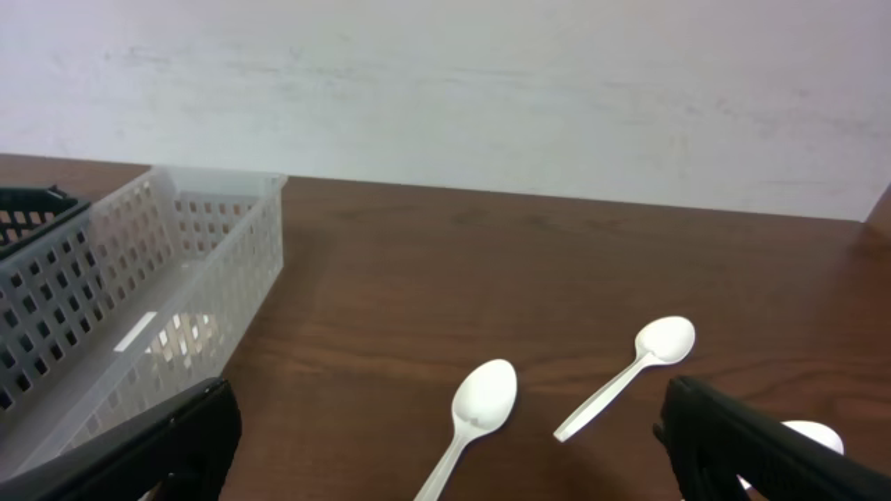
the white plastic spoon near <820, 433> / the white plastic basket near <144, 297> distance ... 50.7 centimeters
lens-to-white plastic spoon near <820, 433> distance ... 29.1 centimeters
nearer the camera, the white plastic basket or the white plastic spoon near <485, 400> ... The white plastic spoon
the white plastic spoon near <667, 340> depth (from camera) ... 35.3 centimeters
